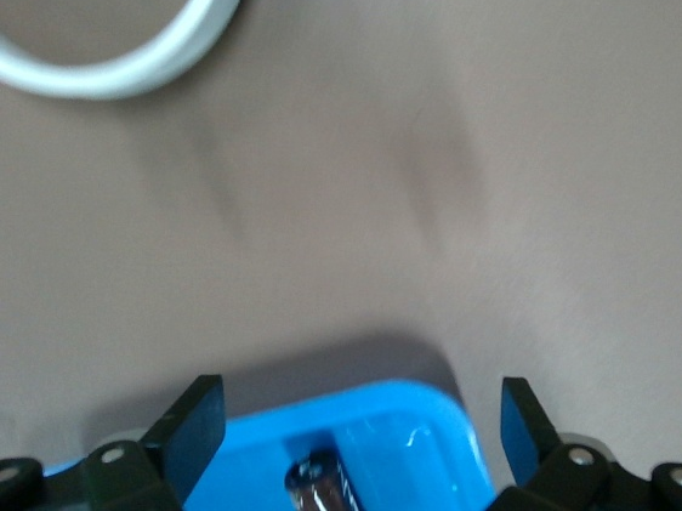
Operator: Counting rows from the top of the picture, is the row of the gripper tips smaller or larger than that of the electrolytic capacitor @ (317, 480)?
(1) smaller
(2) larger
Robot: (1) smaller
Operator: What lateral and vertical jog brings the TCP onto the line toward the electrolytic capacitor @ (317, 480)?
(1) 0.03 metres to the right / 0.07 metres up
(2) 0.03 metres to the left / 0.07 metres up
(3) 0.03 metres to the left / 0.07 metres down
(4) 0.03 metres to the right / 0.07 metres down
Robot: (3) 0.03 metres to the left / 0.07 metres down
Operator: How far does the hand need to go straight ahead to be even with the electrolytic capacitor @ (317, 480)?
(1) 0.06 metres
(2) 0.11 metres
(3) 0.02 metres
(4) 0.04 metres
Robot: (1) 0.06 metres
